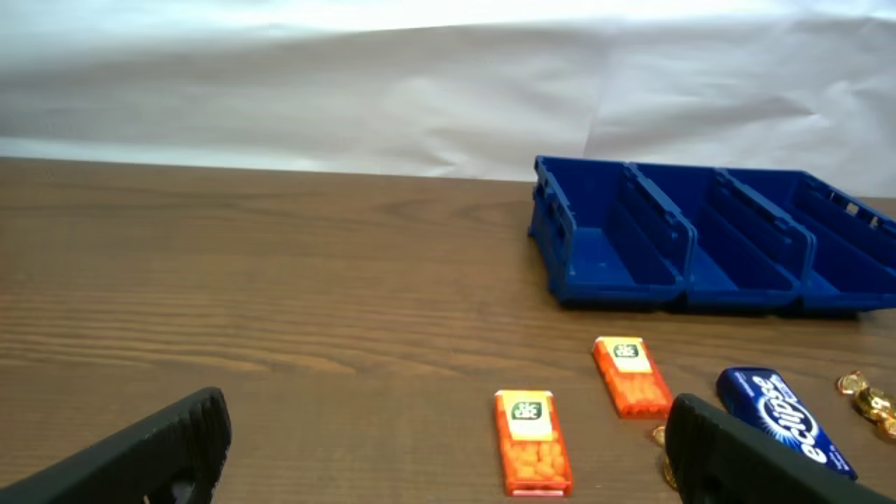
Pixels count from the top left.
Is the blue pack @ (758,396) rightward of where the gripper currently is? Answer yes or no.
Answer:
Yes
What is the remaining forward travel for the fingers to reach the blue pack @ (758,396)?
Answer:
Around 16.0 centimetres
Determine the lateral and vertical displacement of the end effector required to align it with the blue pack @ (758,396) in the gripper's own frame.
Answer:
Right 19.6 centimetres, then down 13.7 centimetres
